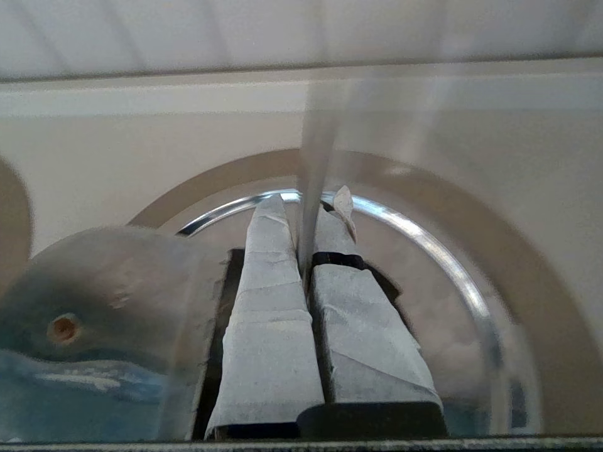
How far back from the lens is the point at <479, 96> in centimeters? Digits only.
29.4
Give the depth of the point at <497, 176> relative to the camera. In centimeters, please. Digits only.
27.6
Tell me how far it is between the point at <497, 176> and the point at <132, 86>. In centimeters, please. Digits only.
29.0
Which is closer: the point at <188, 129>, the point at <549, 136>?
point at <549, 136>
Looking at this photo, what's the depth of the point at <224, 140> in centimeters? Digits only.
32.3
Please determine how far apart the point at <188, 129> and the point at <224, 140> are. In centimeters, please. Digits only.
3.8
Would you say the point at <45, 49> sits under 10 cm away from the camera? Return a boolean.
false
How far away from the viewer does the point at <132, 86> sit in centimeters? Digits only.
33.3
